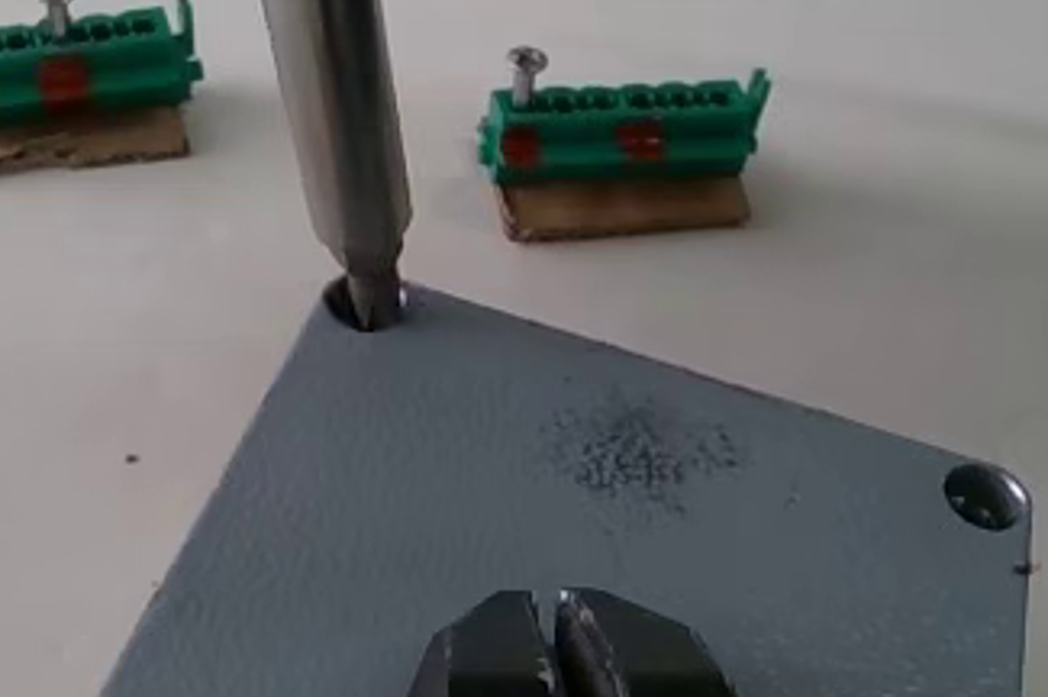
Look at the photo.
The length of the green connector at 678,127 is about 4.8 cm.
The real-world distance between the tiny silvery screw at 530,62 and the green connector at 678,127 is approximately 2.8 cm.
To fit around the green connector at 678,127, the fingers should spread 1.4 cm.
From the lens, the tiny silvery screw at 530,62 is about 20.4 cm away.
